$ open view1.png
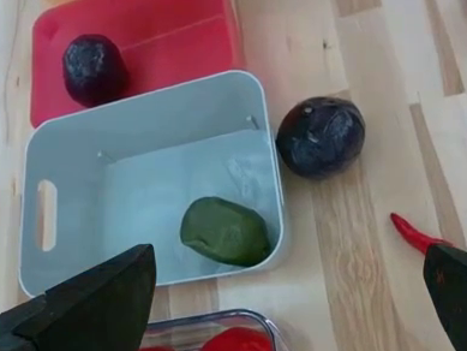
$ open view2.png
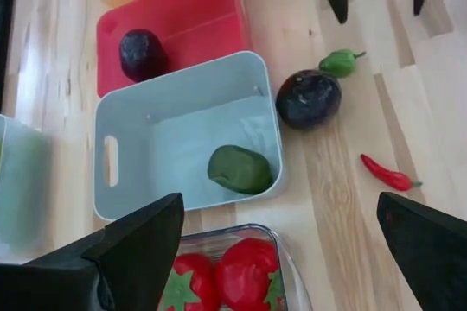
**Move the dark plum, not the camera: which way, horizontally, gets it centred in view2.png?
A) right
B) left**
B

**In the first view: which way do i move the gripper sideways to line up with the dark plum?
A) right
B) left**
A

